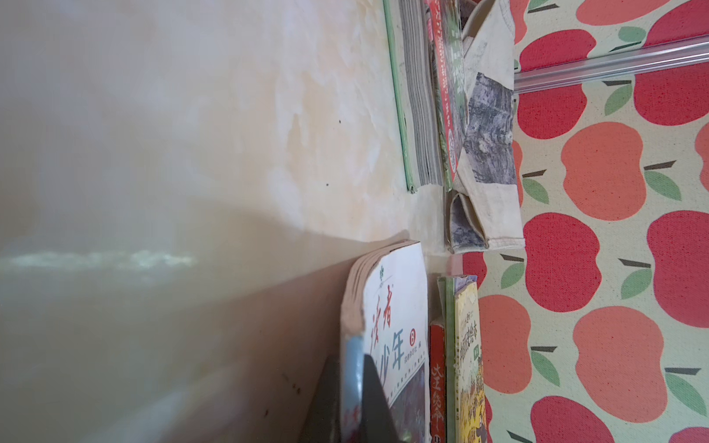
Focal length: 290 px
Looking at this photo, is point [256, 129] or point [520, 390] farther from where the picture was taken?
It would be point [520, 390].
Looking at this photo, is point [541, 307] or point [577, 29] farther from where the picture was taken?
It would be point [541, 307].
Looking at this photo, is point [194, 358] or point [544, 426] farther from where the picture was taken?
It would be point [544, 426].
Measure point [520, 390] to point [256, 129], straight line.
Straight line: 0.755 meters.
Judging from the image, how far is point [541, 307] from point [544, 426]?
Somewhere around 0.216 meters.
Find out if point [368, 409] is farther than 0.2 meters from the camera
No
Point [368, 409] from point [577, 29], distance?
I'd say 0.704 meters.
